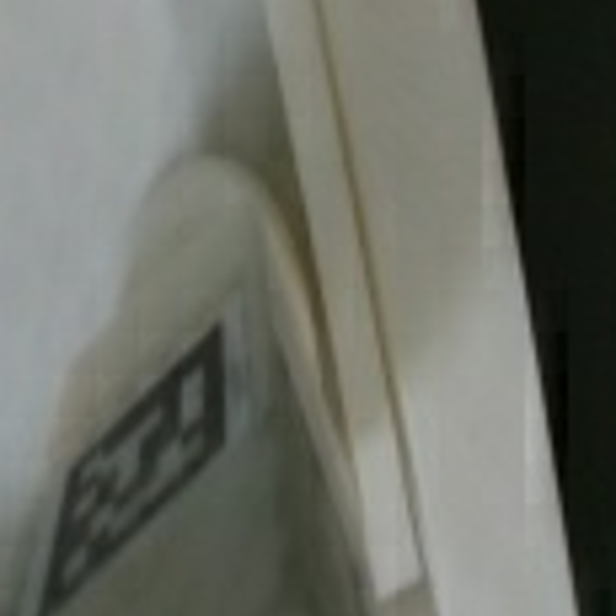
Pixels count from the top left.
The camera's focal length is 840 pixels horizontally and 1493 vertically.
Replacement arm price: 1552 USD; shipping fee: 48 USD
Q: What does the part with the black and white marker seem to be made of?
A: It seems to be made of smooth, pale plastic, though the photo is blurry.
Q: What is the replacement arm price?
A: 1552 USD
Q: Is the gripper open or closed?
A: It can't be told from this photo, as no pair of jaws is clearly visible.
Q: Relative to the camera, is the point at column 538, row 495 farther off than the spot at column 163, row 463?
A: Yes.
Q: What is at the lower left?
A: It is a pale, rounded part with a black and white square-patterned marker on it.
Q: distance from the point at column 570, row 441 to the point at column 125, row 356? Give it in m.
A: ~0.087 m
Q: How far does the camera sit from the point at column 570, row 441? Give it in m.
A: I'd say 0.160 m.
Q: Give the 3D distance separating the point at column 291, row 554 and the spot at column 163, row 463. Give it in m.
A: They're about 0.027 m apart.
